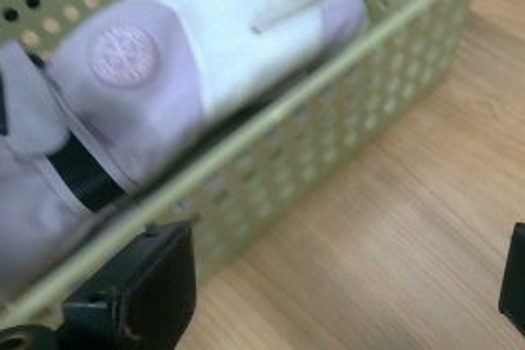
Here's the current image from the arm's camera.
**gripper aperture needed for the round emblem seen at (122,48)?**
My estimate is 3.0 centimetres.

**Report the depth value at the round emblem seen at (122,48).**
Around 18.8 centimetres.

